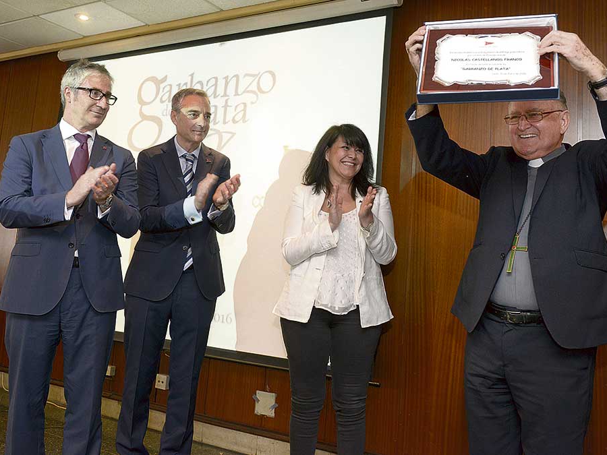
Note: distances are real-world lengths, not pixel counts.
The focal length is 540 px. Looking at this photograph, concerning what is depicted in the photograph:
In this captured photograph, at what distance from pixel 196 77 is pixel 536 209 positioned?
2588 millimetres

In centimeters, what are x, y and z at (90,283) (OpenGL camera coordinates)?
(-77, -20, -196)

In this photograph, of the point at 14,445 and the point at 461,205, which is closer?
the point at 14,445

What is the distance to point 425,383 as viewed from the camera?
279 cm

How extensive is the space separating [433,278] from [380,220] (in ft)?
1.83

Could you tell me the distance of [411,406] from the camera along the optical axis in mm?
2802

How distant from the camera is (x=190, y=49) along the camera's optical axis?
372 centimetres

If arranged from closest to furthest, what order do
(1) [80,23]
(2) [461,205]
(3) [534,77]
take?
(3) [534,77] < (2) [461,205] < (1) [80,23]

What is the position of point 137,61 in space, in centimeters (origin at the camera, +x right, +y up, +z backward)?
(-121, 121, -393)

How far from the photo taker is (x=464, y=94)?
1616mm

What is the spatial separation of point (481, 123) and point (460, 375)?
1.30 metres

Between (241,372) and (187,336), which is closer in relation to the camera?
(187,336)

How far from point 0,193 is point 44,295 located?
16.9 inches

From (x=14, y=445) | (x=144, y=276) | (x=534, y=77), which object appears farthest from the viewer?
(x=144, y=276)

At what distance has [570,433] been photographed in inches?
64.9

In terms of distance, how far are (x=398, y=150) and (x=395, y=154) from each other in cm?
3

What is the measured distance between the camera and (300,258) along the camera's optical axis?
7.83 feet

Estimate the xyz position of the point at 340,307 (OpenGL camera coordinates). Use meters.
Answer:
(0.16, -0.34, -2.33)

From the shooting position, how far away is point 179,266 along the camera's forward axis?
94.7 inches

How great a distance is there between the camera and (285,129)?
3296 mm

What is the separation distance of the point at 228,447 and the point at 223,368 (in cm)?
46

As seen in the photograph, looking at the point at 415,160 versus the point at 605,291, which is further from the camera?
the point at 415,160

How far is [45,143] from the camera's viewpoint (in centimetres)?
203
